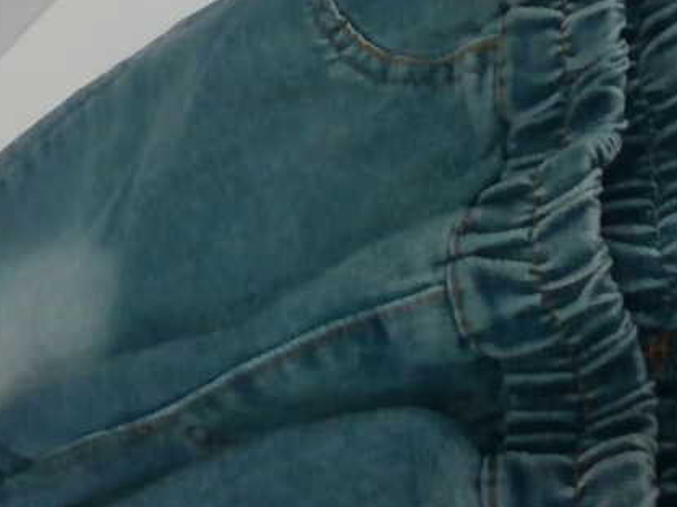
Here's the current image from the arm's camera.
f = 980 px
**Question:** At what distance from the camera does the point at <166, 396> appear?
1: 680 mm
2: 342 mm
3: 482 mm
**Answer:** 2: 342 mm

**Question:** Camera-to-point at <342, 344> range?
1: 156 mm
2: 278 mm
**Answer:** 2: 278 mm

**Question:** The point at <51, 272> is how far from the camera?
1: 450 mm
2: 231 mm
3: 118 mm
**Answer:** 1: 450 mm

